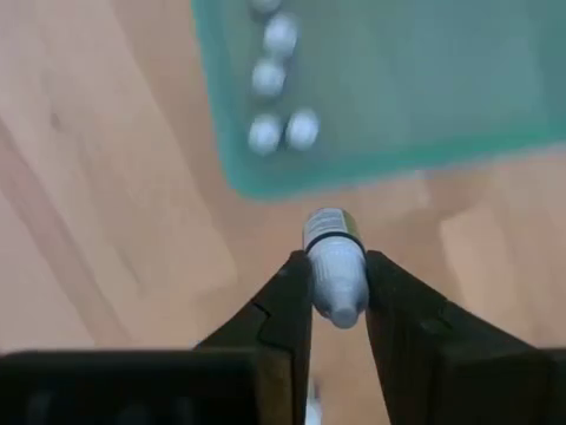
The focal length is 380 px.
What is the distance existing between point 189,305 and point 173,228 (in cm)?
5.5

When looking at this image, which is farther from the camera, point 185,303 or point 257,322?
point 185,303

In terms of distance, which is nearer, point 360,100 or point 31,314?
point 360,100

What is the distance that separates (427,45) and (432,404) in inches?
8.94

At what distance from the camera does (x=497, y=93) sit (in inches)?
9.45

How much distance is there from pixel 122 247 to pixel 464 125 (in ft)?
0.778

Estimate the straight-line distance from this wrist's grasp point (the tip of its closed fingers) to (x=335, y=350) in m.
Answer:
0.191

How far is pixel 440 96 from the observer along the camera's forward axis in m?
0.241

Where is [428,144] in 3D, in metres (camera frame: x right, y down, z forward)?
(0.094, -0.044, 0.247)

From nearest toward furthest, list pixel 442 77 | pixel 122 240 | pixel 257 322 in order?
pixel 257 322
pixel 442 77
pixel 122 240

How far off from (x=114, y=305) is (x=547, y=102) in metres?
0.317

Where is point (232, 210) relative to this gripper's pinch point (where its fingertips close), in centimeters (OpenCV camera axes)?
(-4.9, -2.0, 14.9)

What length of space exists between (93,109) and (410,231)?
217 millimetres

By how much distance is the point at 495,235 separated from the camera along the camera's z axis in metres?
0.260

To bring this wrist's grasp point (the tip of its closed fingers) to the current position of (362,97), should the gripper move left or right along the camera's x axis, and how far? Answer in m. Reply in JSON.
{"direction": "right", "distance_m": 0.034}

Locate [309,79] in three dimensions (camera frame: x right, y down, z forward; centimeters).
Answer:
(1.7, -8.2, 24.0)

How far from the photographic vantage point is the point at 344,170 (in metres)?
0.251

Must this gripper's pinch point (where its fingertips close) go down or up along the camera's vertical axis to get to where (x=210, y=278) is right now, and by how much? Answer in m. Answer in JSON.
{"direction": "down", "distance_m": 0.026}

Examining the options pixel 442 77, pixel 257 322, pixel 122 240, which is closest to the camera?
pixel 257 322

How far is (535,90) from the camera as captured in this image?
0.239 meters

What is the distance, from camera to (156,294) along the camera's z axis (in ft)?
0.886

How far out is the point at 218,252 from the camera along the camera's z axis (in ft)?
0.865

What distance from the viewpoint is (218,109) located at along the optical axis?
0.244 metres

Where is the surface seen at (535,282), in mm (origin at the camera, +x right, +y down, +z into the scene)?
(181, 50, 268)

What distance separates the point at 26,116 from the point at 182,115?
0.095m

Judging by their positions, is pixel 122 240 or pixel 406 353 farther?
pixel 122 240

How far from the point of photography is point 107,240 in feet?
0.859
